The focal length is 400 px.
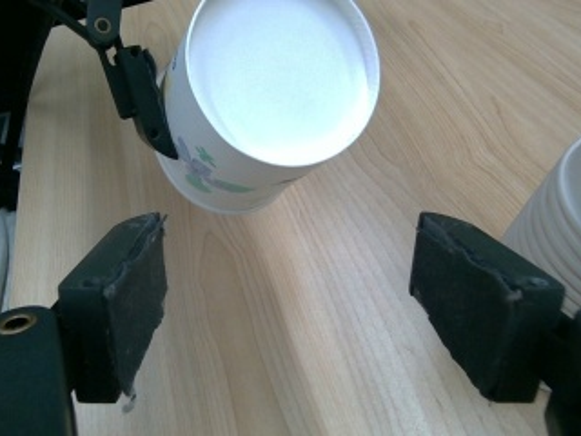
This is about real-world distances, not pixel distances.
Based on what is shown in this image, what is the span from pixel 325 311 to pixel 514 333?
0.483ft

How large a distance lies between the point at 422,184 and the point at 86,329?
23.1 centimetres

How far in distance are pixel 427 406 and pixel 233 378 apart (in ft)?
0.300

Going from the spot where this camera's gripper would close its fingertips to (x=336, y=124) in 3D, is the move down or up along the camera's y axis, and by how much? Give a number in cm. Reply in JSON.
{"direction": "up", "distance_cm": 3.6}

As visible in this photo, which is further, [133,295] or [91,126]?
[91,126]

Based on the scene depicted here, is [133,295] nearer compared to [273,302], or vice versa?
[133,295]

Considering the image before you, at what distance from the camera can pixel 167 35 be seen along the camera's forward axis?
37.6 centimetres

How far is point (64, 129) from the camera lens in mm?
305

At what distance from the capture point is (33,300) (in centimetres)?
22.1

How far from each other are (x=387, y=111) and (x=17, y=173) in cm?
30.1

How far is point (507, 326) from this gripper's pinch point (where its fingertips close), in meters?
0.058

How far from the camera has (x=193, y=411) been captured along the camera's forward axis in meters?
0.186

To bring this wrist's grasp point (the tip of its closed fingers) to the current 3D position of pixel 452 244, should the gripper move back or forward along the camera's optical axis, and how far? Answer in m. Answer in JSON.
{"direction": "back", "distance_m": 0.028}

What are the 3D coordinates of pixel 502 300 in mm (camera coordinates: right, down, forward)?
(36, 14, 70)

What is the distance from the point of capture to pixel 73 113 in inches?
12.47

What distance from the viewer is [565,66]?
1.042 feet

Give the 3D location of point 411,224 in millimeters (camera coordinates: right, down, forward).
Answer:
(71, 4, 242)

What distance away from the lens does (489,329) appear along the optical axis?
0.243 ft

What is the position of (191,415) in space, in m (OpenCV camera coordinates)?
(-0.048, 0.094, 0.185)

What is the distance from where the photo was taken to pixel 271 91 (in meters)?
0.121

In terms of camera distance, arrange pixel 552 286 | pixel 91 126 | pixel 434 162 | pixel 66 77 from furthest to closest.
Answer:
pixel 66 77
pixel 91 126
pixel 434 162
pixel 552 286

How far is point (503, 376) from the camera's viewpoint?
73mm

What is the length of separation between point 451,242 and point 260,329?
14.2 cm

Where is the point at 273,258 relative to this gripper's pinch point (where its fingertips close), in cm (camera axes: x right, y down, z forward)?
(-1.0, 1.8, 11.9)

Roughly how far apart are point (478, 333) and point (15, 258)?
0.874ft

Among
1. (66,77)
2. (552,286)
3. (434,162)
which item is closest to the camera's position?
(552,286)

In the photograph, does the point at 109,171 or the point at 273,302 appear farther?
the point at 109,171
